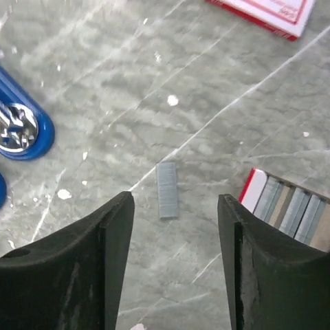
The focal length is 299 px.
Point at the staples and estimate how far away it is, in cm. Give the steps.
Location: (167, 190)
Endpoints: (166, 161), (169, 218)
Size in pixels = sqrt((169 - 166)^2 + (218 - 161)^2) = 57 px
Real size: about 3.8 cm
Depth = focal length * real size / size in pixels = 299 * 3.8 / 57 = 19.9 cm
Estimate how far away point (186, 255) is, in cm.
20.7
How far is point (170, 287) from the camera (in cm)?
20.7
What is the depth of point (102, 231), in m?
0.10
